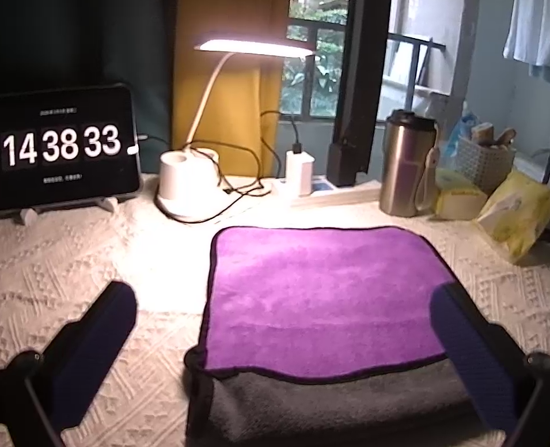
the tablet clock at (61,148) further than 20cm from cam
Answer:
yes
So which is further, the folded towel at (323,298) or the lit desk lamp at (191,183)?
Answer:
The lit desk lamp sits farther back.
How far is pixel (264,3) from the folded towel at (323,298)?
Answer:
Just about 40.7cm.
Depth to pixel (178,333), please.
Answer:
It's about 30.2cm away.
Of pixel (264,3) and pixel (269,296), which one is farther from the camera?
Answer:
Pixel (264,3) is farther.
